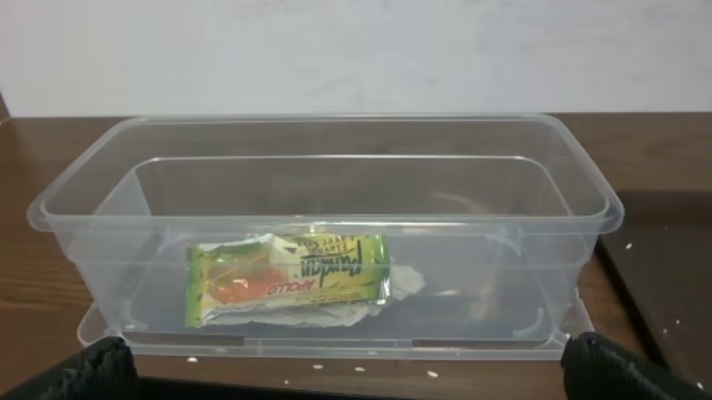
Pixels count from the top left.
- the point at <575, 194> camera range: 0.285 m
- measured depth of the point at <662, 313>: 0.316 m
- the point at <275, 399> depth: 0.234 m
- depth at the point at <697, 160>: 0.484 m
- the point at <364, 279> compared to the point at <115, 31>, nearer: The point at <364, 279>
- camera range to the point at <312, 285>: 0.287 m
